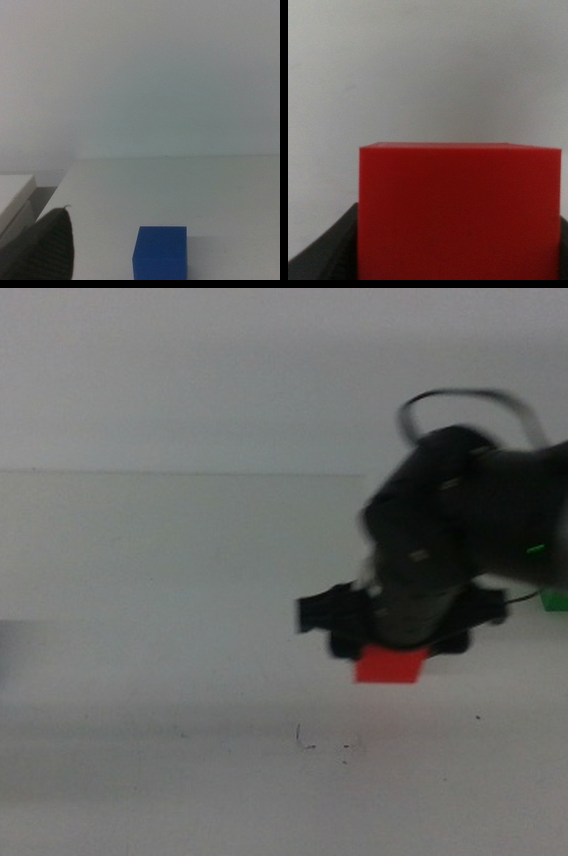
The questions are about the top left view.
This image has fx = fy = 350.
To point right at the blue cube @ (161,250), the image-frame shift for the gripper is down.
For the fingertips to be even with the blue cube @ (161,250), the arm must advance one hundred eighty-two millimetres.
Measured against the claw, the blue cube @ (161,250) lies left.
